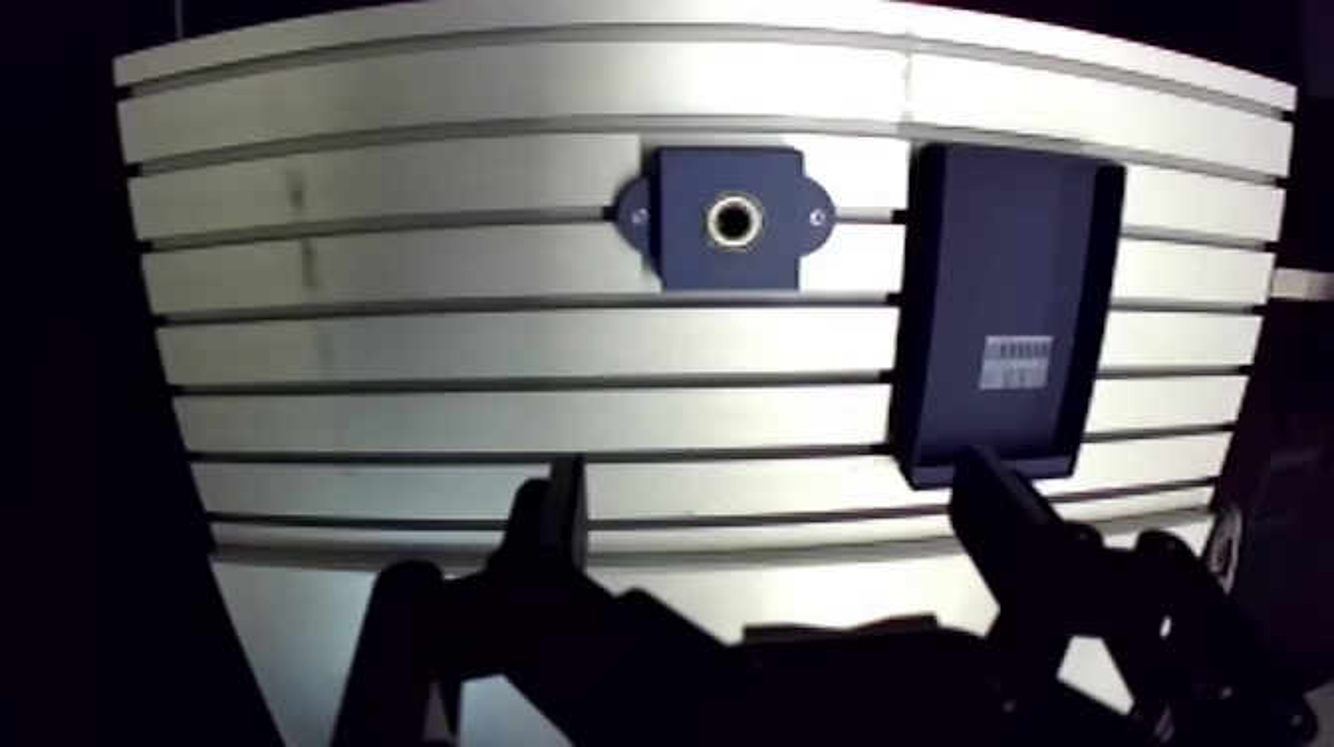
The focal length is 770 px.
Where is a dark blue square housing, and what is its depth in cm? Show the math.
Pixel: (685, 249)
Endpoints: (608, 218), (836, 218)
Apparent size = 836 − 608 = 228 px
True size ≈ 12.5 cm
Distance from the camera = focal length × true size ÷ apparent size = 770 × 12.5 ÷ 228 = 42.2 cm
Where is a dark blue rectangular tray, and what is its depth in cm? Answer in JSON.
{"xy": [1001, 239], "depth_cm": 41.1}
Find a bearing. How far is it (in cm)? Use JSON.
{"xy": [715, 217], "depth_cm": 38.7}
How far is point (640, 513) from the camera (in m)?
0.49
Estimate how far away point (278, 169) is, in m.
0.39
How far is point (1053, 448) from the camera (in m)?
0.46
